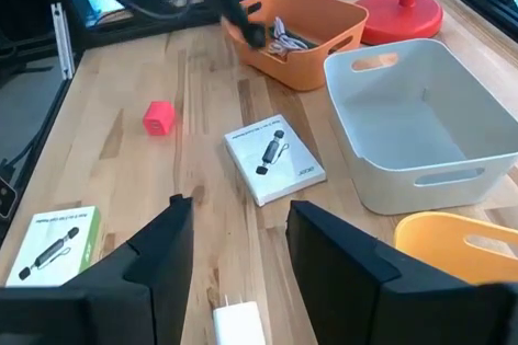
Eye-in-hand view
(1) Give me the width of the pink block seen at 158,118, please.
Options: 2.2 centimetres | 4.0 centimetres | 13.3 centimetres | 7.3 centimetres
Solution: 4.0 centimetres
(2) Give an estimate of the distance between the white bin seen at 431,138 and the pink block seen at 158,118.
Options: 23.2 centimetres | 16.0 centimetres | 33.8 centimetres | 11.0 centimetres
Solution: 33.8 centimetres
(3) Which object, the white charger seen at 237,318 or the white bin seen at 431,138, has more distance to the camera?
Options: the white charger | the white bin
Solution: the white bin
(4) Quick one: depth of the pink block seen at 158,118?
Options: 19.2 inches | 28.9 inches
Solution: 19.2 inches
